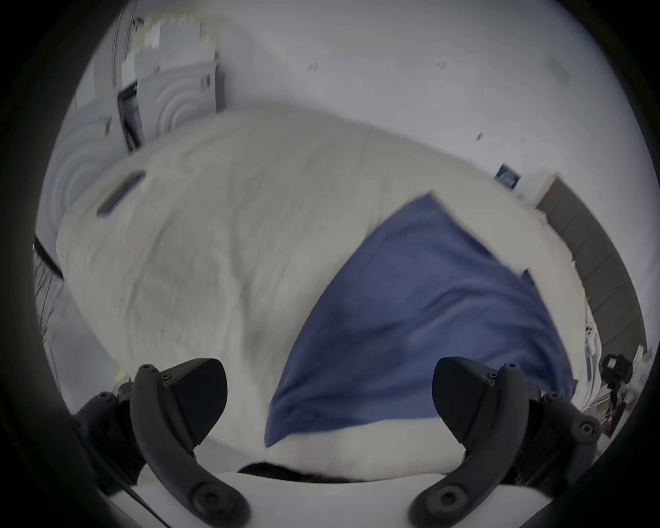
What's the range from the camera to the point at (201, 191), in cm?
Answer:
29.0 cm
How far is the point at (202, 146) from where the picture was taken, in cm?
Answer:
40.1 cm
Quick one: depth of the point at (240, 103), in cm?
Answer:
89.7 cm
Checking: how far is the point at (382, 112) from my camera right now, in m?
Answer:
0.812 m
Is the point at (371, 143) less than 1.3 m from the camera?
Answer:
yes
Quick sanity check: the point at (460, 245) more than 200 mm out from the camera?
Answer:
yes
